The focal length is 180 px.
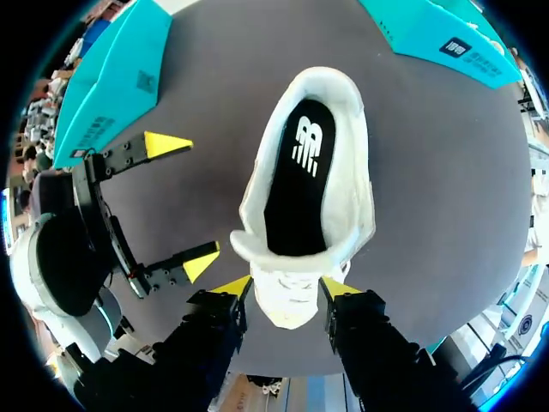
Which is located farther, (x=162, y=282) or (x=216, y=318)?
(x=162, y=282)

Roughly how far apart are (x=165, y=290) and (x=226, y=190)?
0.869 ft

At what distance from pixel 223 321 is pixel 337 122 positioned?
185 millimetres

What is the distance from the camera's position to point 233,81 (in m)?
0.20

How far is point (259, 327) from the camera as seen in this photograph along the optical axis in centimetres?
27.8

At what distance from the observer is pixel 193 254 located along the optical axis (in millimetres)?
138

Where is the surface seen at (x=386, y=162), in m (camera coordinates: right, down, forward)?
(0.131, -0.064, 0.206)

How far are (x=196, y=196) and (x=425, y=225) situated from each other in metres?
0.34

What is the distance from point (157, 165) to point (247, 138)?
0.17m

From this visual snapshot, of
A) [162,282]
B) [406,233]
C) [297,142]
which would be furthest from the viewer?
[406,233]

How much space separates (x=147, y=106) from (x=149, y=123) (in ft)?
0.11

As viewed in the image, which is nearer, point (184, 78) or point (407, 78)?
point (407, 78)

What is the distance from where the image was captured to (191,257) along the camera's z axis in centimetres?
13.2

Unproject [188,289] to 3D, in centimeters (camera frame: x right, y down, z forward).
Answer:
(-18.3, 14.6, 27.9)

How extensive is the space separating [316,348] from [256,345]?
0.12 m

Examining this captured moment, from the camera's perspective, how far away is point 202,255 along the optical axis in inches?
5.29

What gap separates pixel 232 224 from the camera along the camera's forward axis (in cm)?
24.3

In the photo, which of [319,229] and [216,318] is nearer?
[216,318]

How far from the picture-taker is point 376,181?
21.2 cm

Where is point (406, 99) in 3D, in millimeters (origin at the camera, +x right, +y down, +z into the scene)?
(174, -163, 182)

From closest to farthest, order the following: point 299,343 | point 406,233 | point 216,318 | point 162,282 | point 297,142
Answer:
point 216,318, point 162,282, point 297,142, point 406,233, point 299,343

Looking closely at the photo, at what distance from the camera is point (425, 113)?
18.1cm

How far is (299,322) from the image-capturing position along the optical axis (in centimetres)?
19.0
